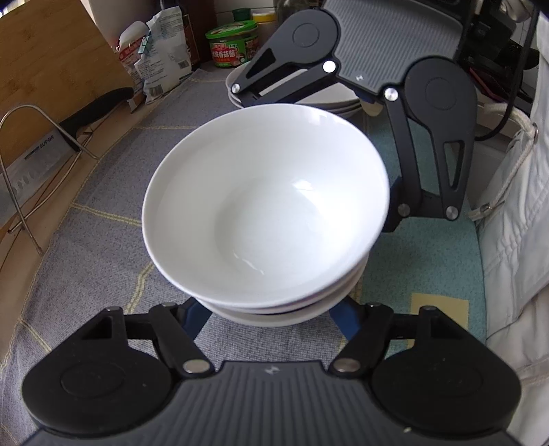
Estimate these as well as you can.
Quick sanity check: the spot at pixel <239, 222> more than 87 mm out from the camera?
Yes.
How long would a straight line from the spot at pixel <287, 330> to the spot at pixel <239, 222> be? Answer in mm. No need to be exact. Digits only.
75
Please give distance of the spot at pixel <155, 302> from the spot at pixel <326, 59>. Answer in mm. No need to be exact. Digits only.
201
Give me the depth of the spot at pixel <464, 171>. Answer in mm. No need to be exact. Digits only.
100
